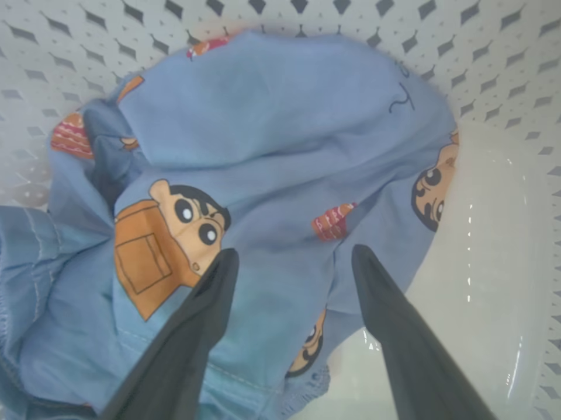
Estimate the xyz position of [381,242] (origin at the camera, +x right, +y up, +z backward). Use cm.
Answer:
(4.2, -1.4, -11.5)

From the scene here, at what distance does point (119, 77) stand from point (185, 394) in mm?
105

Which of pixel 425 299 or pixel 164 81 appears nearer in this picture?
pixel 164 81

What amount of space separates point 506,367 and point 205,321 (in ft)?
0.471

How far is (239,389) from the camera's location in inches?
4.22

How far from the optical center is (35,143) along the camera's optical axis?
0.395 ft

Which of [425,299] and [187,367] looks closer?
[187,367]

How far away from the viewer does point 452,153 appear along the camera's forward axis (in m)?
0.115

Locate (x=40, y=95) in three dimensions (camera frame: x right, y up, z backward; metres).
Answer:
(-0.087, 0.041, -0.105)

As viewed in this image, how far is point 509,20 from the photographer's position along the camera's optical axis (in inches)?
2.76

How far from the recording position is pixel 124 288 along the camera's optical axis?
109 millimetres

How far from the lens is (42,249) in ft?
0.358

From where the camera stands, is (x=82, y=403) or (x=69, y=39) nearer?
(x=69, y=39)

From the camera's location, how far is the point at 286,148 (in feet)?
0.339

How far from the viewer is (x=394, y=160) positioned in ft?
0.357

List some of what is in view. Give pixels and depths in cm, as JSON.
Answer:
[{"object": "clothes", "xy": [280, 134], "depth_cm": 9.8}]

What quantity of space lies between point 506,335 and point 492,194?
2.66 inches

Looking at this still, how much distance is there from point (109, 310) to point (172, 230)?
0.139ft
